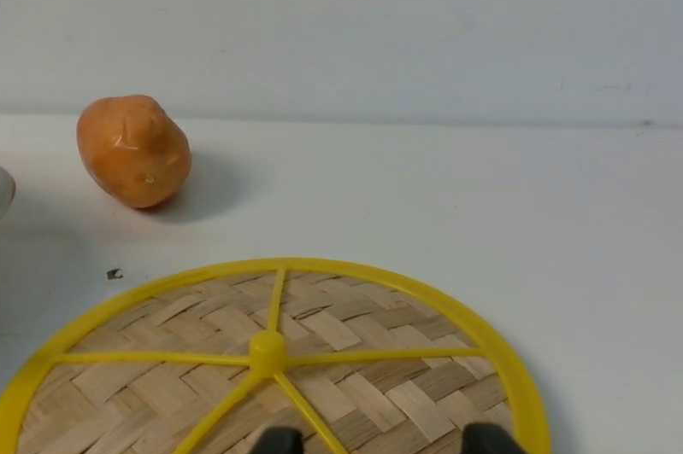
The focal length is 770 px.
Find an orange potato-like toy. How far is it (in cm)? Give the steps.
Location: (132, 142)
Edge pixels: (93, 103), (172, 195)
Size in the image = √((172 - 93)² + (195 - 103)²) = 121 px
Physical size ≈ 7.2 cm
Depth = focal length · physical size / size in the image = 770 · 7.2 / 121 = 45.8 cm
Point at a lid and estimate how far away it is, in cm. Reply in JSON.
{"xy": [314, 345], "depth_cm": 33.7}
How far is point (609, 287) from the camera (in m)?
0.40
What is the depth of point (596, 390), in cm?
34.0
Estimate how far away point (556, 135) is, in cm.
55.3
